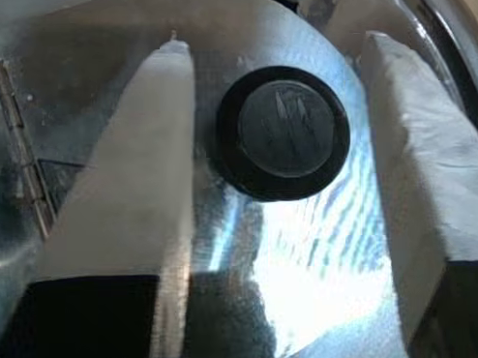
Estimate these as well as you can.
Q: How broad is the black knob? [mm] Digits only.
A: 43
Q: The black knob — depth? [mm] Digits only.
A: 198
